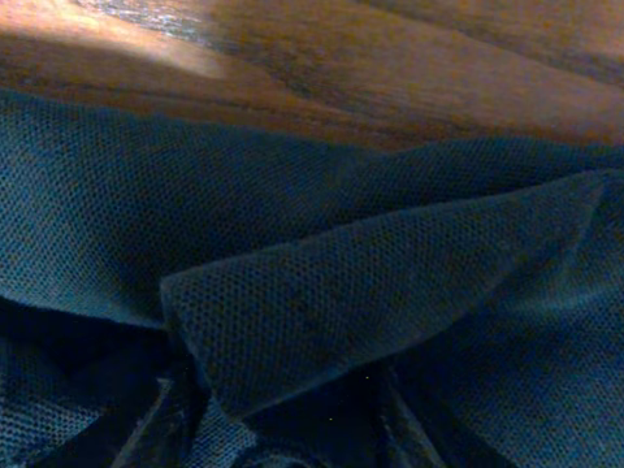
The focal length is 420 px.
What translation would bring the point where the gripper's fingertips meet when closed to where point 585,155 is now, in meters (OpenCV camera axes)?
(0.067, -0.052, 0.001)

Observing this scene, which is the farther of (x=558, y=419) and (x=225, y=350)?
(x=558, y=419)

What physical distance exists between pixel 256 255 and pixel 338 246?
15 millimetres

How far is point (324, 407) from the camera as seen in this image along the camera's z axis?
8.8 cm

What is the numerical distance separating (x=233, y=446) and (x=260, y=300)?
3.2 centimetres

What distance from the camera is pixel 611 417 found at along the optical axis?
0.307ft

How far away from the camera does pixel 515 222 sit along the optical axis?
3.29 inches

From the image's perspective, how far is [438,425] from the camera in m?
0.064

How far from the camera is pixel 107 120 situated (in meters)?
0.078

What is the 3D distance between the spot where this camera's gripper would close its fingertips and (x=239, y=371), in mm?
26

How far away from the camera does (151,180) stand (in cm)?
7.8

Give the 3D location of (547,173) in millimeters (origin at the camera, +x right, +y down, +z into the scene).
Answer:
(50, -13, 94)

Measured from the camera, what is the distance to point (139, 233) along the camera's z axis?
7.7 centimetres

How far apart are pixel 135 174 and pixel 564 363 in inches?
3.82

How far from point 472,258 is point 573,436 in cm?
4.7

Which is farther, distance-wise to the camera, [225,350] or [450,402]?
[450,402]

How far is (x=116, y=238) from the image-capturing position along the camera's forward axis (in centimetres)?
7.6

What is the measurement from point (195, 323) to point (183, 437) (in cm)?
2.9

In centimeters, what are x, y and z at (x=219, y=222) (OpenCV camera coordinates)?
(-1.8, -0.2, 8.1)

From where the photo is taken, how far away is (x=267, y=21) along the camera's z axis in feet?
0.278

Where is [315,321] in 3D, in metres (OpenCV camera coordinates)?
(0.000, 0.015, 0.074)

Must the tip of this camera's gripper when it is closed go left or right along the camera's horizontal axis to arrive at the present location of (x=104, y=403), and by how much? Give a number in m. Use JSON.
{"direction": "left", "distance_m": 0.033}
